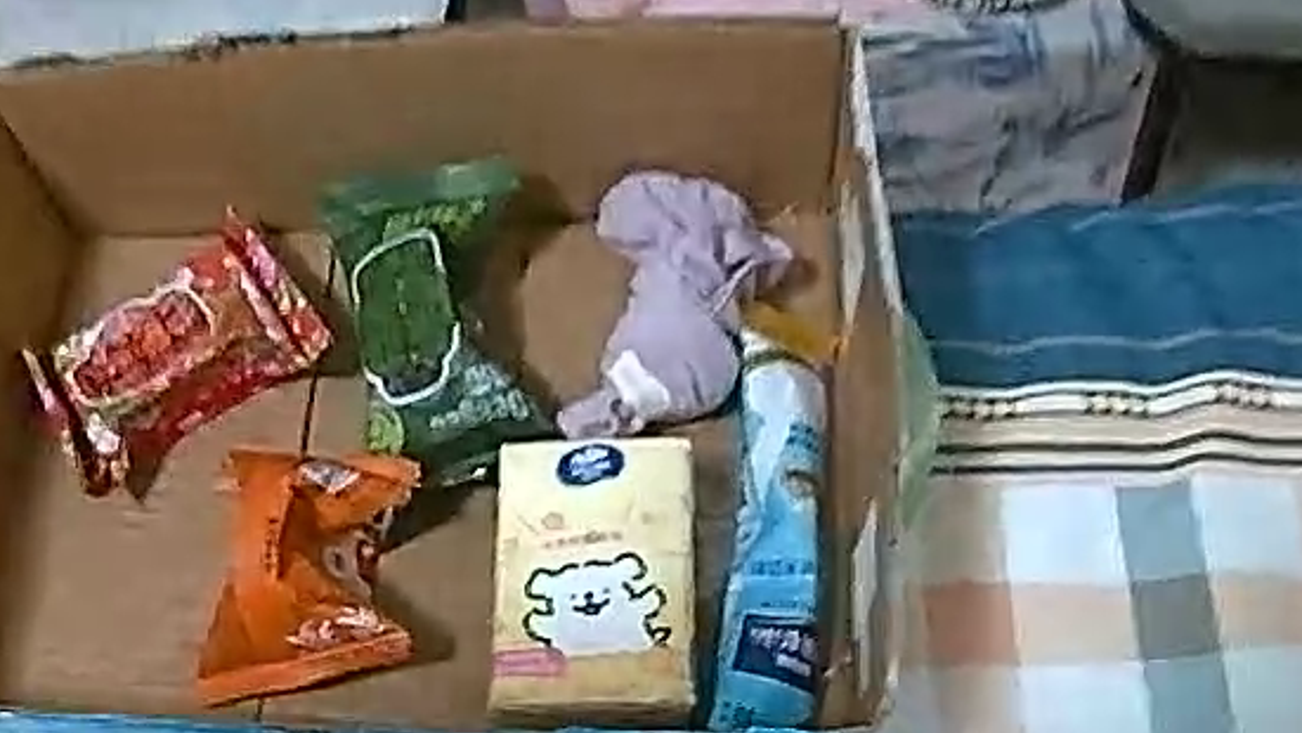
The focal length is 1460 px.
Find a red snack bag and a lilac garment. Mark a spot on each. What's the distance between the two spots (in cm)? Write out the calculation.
Red snack bag: pixel (218, 332), depth ≈ 53.1 cm
Lilac garment: pixel (691, 237), depth ≈ 49.7 cm
Difference across the image ≈ 17.1 cm
Depth difference = 53.1 − 49.7 = 3.4 cm
Total distance = √(difference across the image² + depth difference²) = √(17.1² + 3.4²) = 17.4 cm
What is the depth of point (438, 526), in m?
0.514
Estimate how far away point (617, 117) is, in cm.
51.3
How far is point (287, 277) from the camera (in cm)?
54.2
